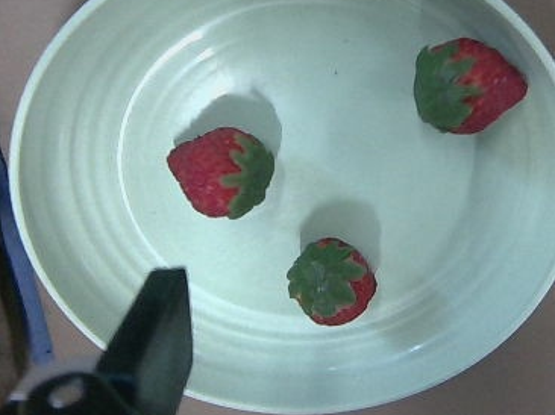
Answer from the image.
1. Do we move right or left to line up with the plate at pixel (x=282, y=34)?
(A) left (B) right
A
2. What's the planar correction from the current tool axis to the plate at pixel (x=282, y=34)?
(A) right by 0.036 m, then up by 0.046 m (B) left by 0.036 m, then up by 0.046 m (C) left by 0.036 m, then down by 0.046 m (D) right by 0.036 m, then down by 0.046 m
B
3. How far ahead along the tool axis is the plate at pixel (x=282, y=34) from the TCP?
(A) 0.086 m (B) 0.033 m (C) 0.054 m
A
